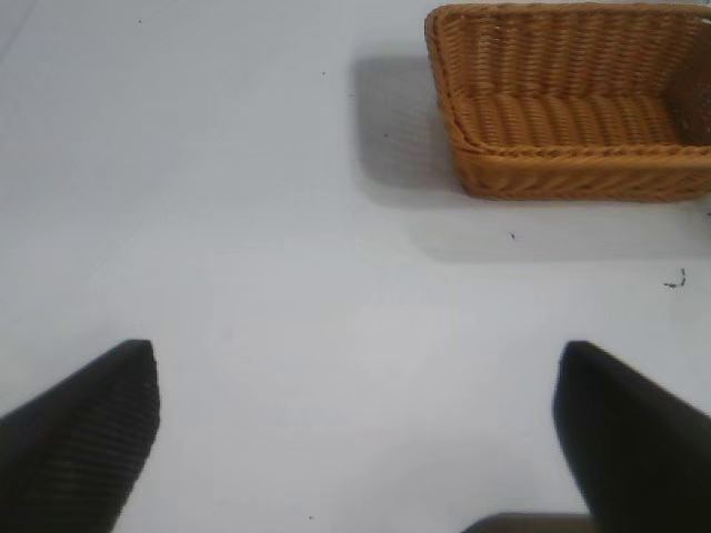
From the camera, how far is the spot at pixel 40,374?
336 mm
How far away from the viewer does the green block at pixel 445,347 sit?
green block not found
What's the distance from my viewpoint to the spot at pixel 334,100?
496 mm
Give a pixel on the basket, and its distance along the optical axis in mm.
571,106, 502 mm
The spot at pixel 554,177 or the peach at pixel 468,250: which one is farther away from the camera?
not in frame
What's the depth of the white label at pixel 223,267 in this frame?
not visible
